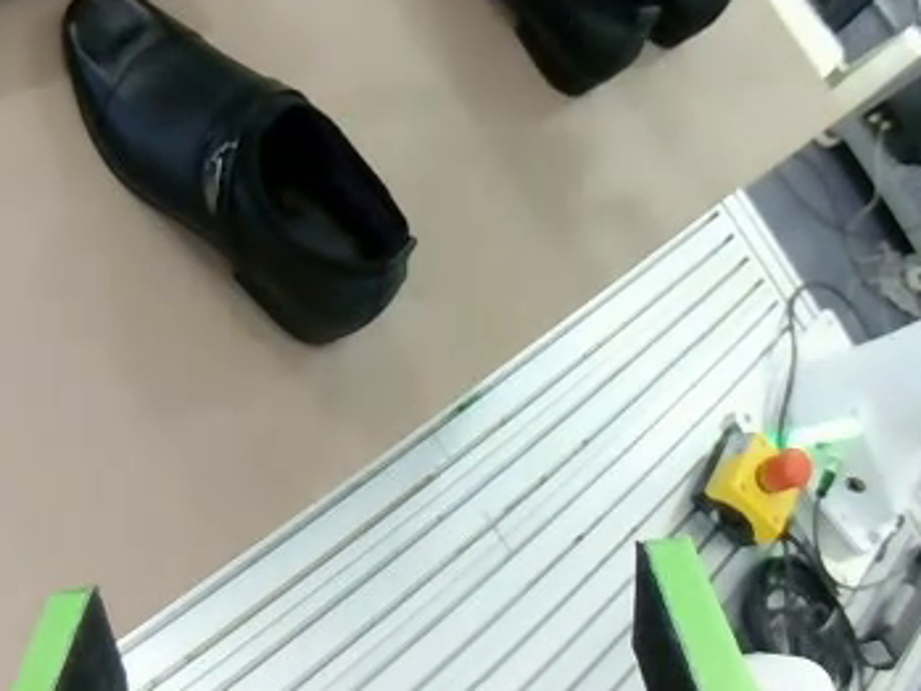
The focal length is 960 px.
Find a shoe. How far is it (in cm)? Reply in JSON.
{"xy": [225, 149], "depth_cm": 50.8}
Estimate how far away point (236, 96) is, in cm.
51.9
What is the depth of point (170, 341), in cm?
54.3
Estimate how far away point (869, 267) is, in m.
2.54
